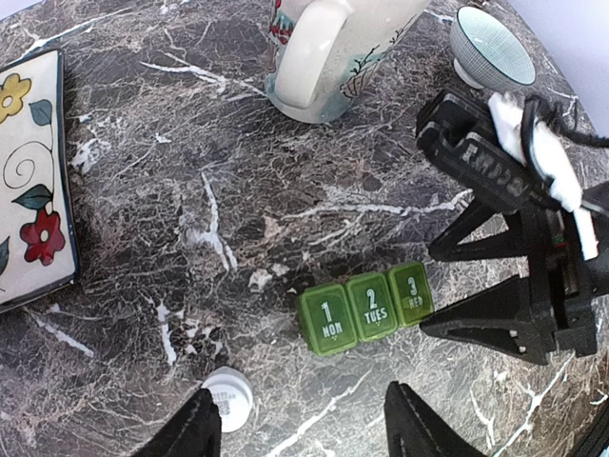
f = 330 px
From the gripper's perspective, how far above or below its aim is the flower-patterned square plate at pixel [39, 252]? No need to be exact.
5 mm up
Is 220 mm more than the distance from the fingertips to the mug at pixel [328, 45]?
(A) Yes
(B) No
(A) Yes
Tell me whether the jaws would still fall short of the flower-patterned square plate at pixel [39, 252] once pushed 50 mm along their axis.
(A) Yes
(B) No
(A) Yes
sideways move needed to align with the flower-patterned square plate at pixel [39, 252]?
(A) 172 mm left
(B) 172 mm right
(A) 172 mm left
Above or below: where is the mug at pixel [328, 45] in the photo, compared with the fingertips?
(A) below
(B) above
(B) above
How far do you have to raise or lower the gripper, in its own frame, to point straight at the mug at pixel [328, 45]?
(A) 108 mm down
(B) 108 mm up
(B) 108 mm up
